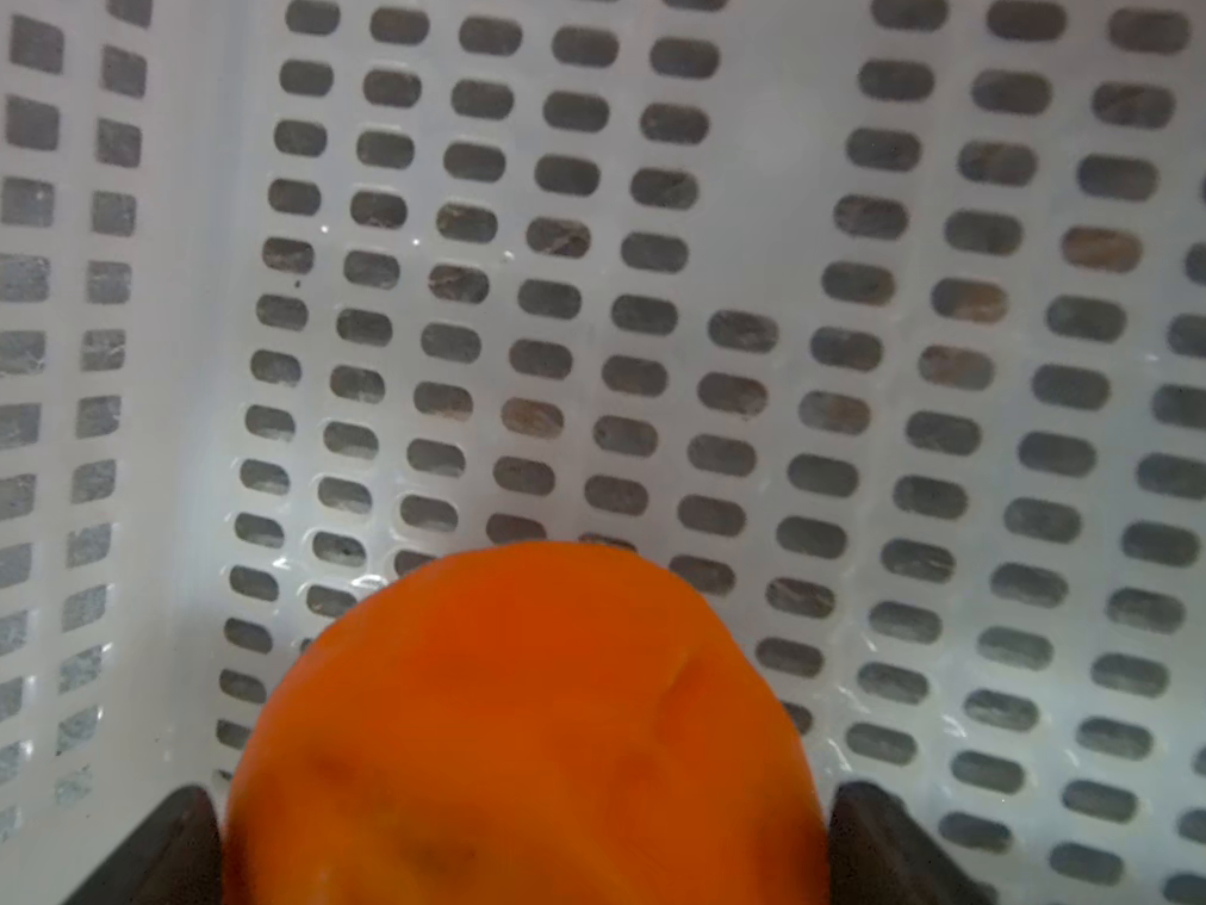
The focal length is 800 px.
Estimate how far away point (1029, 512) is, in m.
0.126
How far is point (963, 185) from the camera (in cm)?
12.3
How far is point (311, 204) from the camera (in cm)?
14.5
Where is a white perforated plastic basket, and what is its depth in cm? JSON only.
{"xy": [167, 148], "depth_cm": 14.0}
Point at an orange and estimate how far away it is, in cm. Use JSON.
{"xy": [524, 819], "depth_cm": 7.9}
